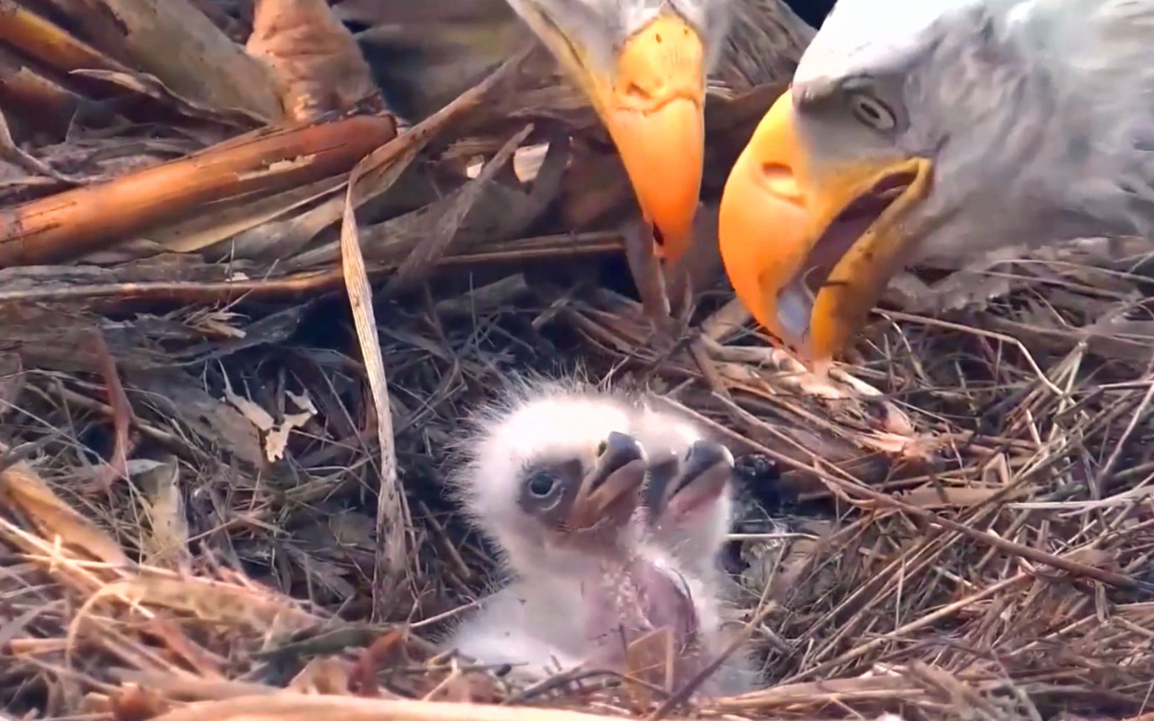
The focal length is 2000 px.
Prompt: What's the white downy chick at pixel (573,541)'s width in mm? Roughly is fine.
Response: 67 mm

